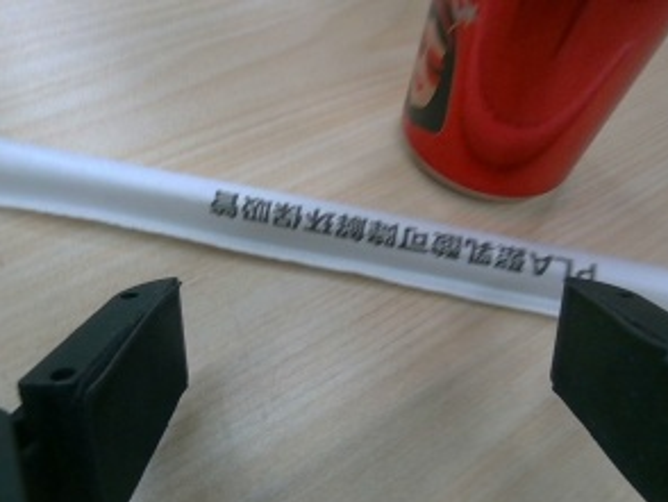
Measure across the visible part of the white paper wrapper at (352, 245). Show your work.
Real size ≈ 1.7 cm
Endpoints: (347, 272), (359, 209)
Apparent size = sqrt((359 - 347)^2 + (272 - 209)^2) = 64 px
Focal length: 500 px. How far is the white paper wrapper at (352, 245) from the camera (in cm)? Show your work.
Distance = focal length * real size / apparent size = 500 * 1.7 / 64 = 13.3 cm
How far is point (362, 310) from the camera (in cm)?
12.7
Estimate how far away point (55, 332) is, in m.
0.116
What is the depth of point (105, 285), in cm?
12.4
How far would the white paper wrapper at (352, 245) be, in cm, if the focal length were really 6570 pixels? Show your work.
Distance = focal length * real size / apparent size = 6570 * 1.7 / 64 = 174.5 cm
